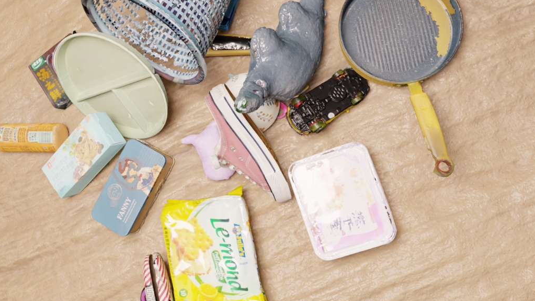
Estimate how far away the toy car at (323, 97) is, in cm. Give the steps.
Endpoints: (290, 126), (363, 77)
True size: about 15.3 cm
Size in the image = sqrt((363 - 290)^2 + (126 - 77)^2) = 88 px
Focal length: about 480 px
Depth = focal length * true size / size in the image = 480 * 15.3 / 88 = 83.5 cm
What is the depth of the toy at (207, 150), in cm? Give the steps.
Endpoints: (199, 133), (226, 179)
True size: about 9.8 cm
Size in the image = sqrt((226 - 199)^2 + (179 - 133)^2) = 53 px
Depth = focal length * true size / size in the image = 480 * 9.8 / 53 = 88.8 cm
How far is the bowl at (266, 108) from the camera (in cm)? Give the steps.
Endpoints: (229, 74), (274, 122)
True size: about 11.7 cm
Size in the image = sqrt((274 - 229)^2 + (122 - 74)^2) = 66 px
Depth = focal length * true size / size in the image = 480 * 11.7 / 66 = 85.1 cm
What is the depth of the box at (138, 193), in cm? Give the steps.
Endpoints: (153, 146), (111, 230)
True size: about 17.6 cm
Size in the image = sqrt((153 - 111)^2 + (230 - 146)^2) = 94 px
Depth = focal length * true size / size in the image = 480 * 17.6 / 94 = 89.9 cm
